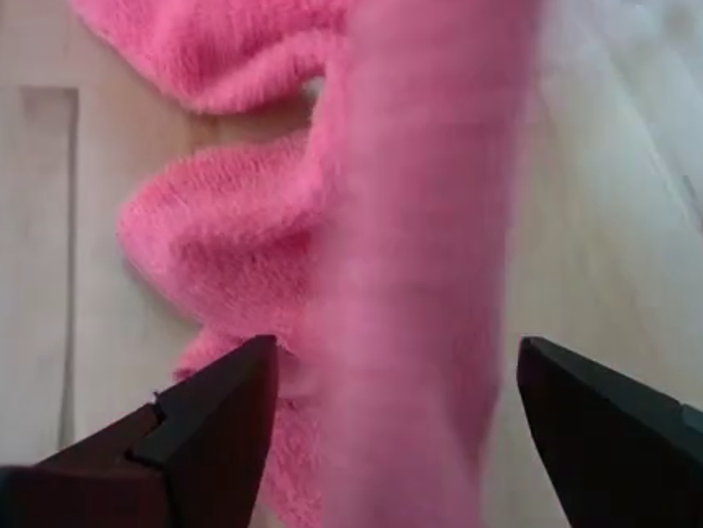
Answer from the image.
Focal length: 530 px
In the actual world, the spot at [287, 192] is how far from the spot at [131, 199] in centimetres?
4.7

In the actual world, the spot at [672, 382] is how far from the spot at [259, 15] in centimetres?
17.8

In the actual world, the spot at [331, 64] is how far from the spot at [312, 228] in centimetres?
5.2

